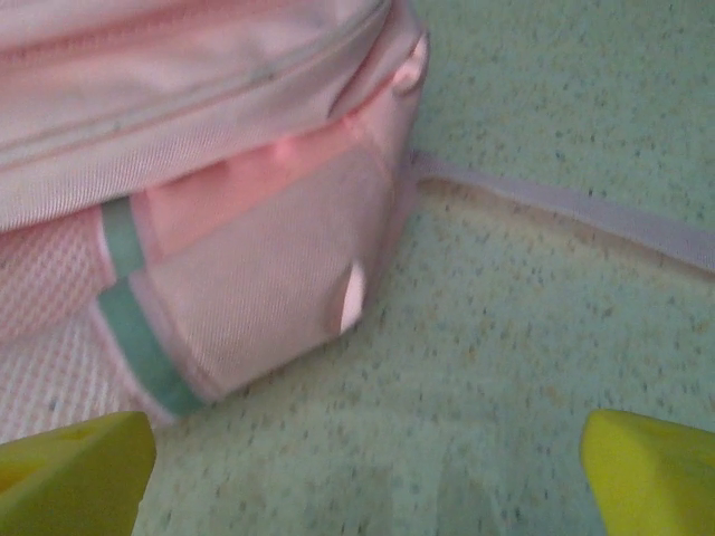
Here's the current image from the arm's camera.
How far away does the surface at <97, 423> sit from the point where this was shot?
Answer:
The distance between the lens and the surface at <97, 423> is 8.4 cm.
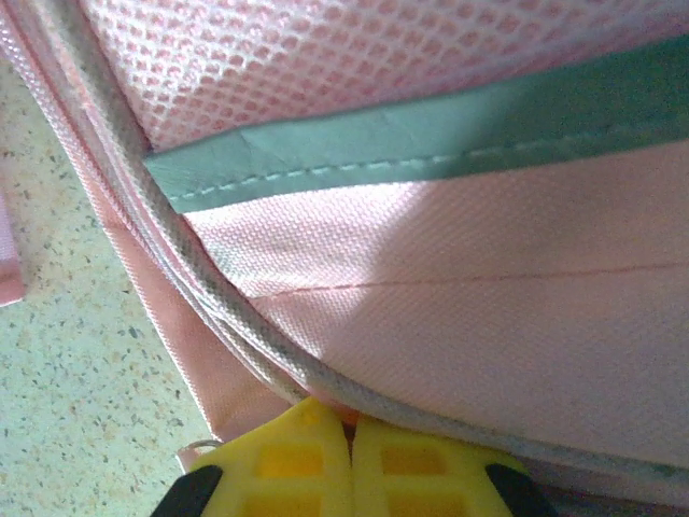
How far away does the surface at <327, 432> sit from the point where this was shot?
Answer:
The distance between the lens and the surface at <327, 432> is 7.3 cm.
